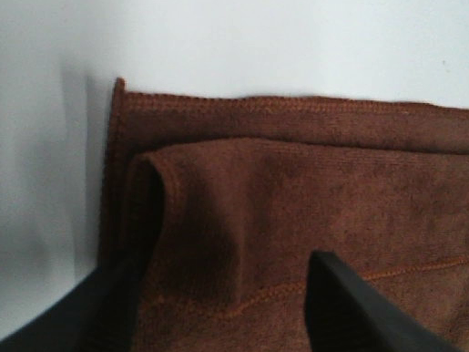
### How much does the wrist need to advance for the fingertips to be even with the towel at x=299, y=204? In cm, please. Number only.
5.5

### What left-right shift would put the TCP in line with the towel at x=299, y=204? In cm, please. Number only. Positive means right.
3.0

